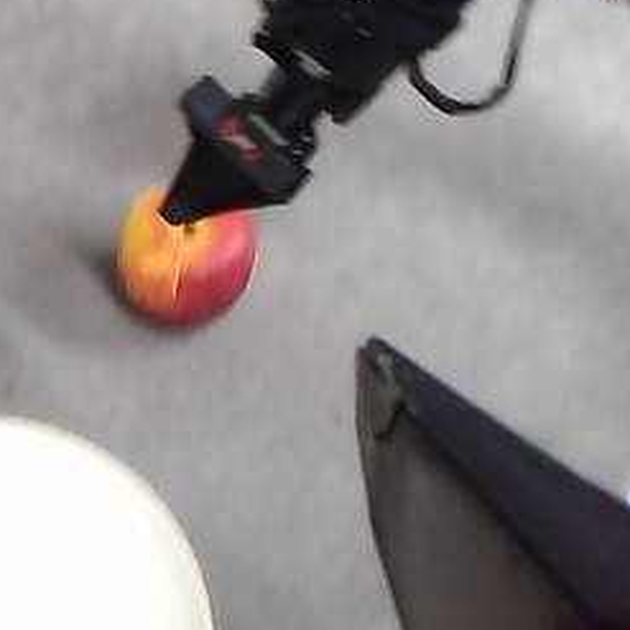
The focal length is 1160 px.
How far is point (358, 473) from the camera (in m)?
0.564
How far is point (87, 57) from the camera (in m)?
0.795
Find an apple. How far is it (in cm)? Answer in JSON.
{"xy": [182, 274], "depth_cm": 57.9}
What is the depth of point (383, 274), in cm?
66.9
